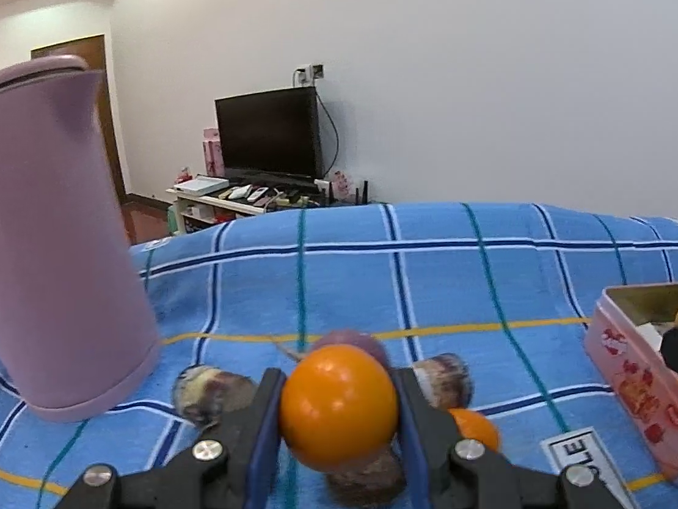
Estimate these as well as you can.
1. A list sorted from nearest to farthest from the camera puts the large orange at (337, 412) before the tall lilac jug. Is that order wrong or correct?
[A] wrong
[B] correct
B
2. Which way, left or right, should the robot turn its wrist to bring the tall lilac jug to the middle of the picture?
[A] left
[B] right
A
3. Would the tall lilac jug need a longer hook than the large orange at (337, 412) to pull it in to the camera?
[A] no
[B] yes
B
4. If the large orange at (337, 412) were nudged slightly to the left in the image, would the gap between it and the tall lilac jug in the photo shrink?
[A] yes
[B] no
A
